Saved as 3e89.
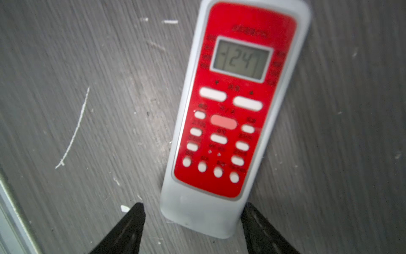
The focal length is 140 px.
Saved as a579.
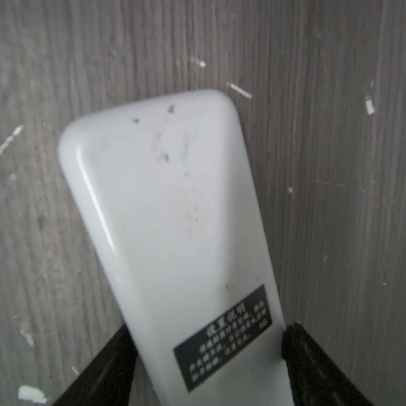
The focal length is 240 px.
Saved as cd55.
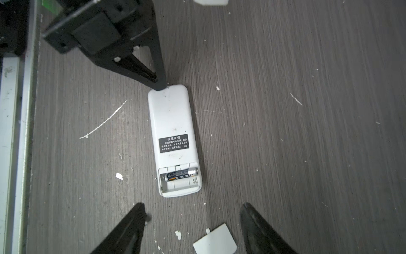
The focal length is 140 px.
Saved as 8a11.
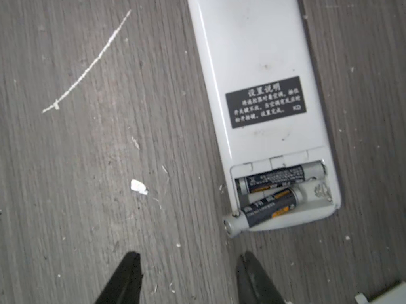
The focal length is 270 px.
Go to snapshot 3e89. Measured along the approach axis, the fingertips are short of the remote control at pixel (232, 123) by 12 mm.
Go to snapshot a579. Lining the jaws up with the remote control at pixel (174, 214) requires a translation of 10 mm to the left and 54 mm up.
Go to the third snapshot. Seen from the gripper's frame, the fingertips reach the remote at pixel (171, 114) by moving 28 mm to the left, 20 mm up and 111 mm forward.
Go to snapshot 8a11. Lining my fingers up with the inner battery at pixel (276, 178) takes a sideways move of 44 mm to the right.
